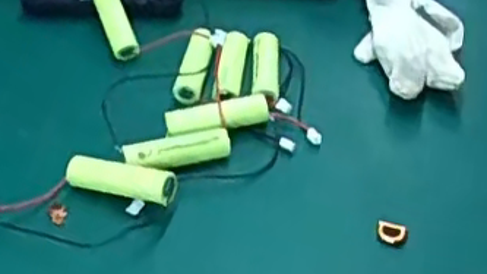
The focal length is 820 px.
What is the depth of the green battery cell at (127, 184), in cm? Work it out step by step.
Edges: (66, 167), (176, 191)
Real span ~ 5.1 cm
Span in pixels = sqrt((176 - 66)**2 + (191 - 167)**2) = 113 px
Depth = focal length * real span / span in pixels = 820 * 5.1 / 113 = 37.0 cm
